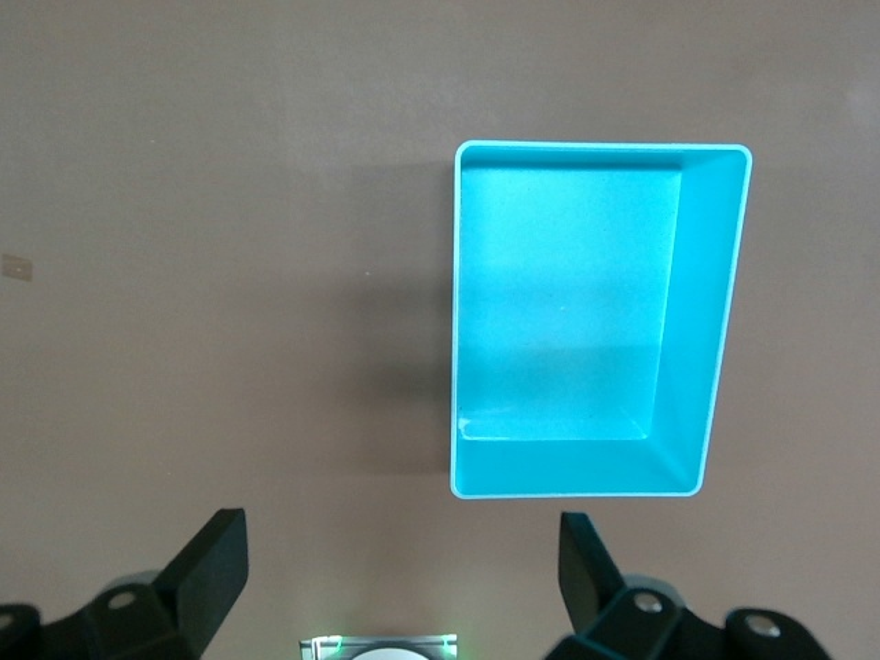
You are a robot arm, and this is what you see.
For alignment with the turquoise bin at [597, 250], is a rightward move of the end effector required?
yes
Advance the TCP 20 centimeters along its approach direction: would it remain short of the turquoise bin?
yes
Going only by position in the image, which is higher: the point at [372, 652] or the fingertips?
The fingertips are higher in the image.
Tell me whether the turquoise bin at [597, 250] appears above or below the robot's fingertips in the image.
The turquoise bin at [597, 250] appears above the robot's fingertips in the image.
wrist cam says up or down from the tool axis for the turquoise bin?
I'd say up.
